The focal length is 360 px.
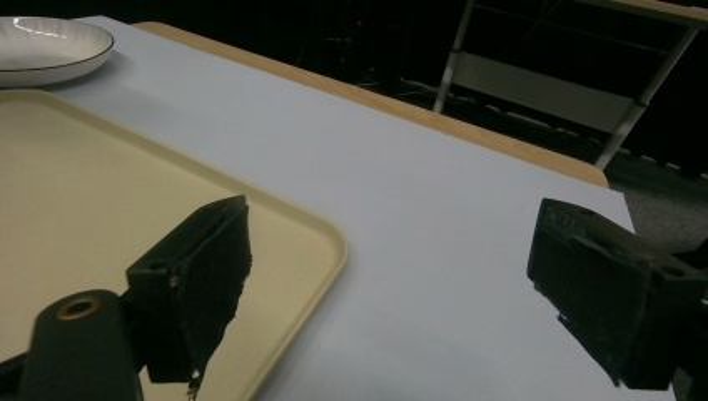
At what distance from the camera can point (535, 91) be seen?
4.985 feet

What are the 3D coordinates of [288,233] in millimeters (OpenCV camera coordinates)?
(-48, 24, 266)

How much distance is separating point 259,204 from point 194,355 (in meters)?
0.220

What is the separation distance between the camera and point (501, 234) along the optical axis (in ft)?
0.996

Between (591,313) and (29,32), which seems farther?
(29,32)

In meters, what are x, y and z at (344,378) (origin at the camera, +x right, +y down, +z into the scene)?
(-0.005, 0.095, 0.193)

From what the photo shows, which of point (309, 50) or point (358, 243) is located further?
point (309, 50)

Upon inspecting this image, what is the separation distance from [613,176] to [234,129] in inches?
73.53

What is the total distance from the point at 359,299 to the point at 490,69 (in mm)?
1577

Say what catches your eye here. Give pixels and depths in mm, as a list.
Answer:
- tray [75, 209]: 253 mm

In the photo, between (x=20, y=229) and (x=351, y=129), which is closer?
(x=20, y=229)

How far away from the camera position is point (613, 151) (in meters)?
1.442

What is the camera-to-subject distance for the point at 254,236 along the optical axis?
0.260 m

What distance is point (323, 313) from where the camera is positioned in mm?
221

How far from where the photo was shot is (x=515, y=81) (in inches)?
60.50

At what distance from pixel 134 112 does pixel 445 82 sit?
1482 mm

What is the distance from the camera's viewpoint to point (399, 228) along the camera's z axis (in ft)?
0.961

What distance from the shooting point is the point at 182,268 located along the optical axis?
66mm
